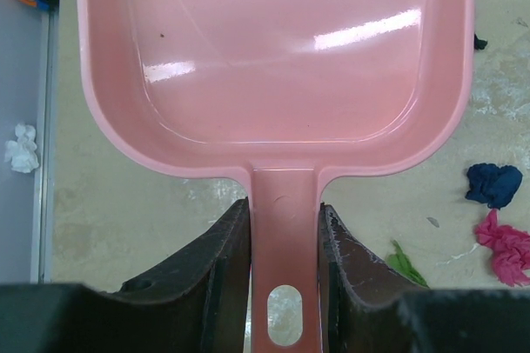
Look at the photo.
(1) If two balls were rolled at equal speed straight from the camera, one to the pink dustpan and one to the red scrap located at <508, 240>, which object would be hit first, the red scrap located at <508, 240> or the pink dustpan?
Solution: The pink dustpan.
(2) If a scanner bar swept this photo starting at its right side, which would it pass over sooner, the red scrap located at <508, 240> or the pink dustpan?
Solution: The red scrap.
(3) When shrinking the frame from the left edge only, which survives the crop longest, the dark blue scrap located at <496, 181> or the pink dustpan?
Solution: The dark blue scrap.
(4) Tearing strips off a print of this image starting at its top, which of the pink dustpan or the dark blue scrap located at <496, 181> is torn away first?
Solution: The pink dustpan.
(5) The red scrap located at <508, 240> would fall on which page of a book spread, right or left, if the image is printed as-is?
Solution: Right.
